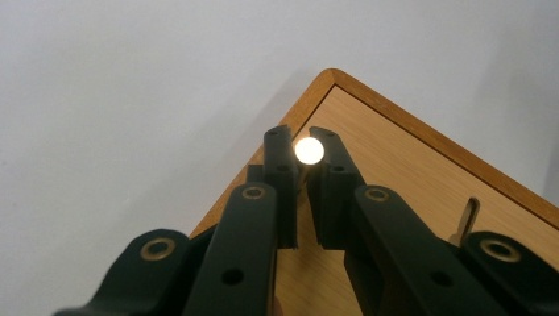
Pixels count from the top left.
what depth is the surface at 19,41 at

About 5.1 in

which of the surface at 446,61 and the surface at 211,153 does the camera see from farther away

The surface at 446,61

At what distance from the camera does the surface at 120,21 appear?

About 5.7 in

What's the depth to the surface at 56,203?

About 4.5 in

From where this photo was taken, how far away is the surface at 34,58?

About 5.1 in

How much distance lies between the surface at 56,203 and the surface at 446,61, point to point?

About 8.6 in

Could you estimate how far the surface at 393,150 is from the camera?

About 4.9 in

